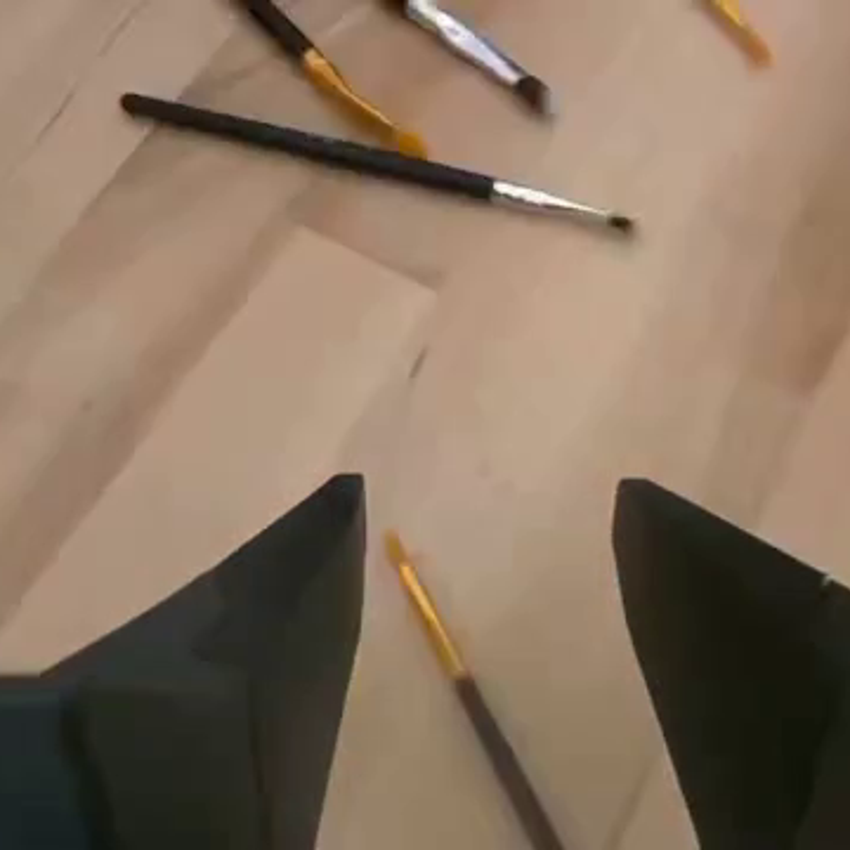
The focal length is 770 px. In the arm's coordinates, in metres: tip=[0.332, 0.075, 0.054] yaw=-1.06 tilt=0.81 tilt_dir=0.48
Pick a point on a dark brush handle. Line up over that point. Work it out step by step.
Dark brush handle: pixel (334, 152)
Spot straight below the gripper: (473, 639)
Offset right in the picture ≈ -0.035 m
Offset up in the picture ≈ 0.123 m
Picture right, in the arm's axes = (cos(yaw), sin(yaw)) = (cos(-1.06), sin(-1.06)) = (0.489, -0.872)
Picture up, in the arm's axes = (-sin(yaw), cos(yaw)) = (0.872, 0.489)
Move = offset right × picture right + offset up × picture up = -0.035 × (0.489, -0.872) + 0.123 × (0.872, 0.489) = (0.090, 0.091) m
Target = tip + move = (0.332, 0.075) + (0.090, 0.091) = (0.422, 0.166) m
Distance to move = √(0.090² + 0.091²) = 0.128 m
Lined up already (within 0.02 m)? 0.128 ≥ 0.02, so no
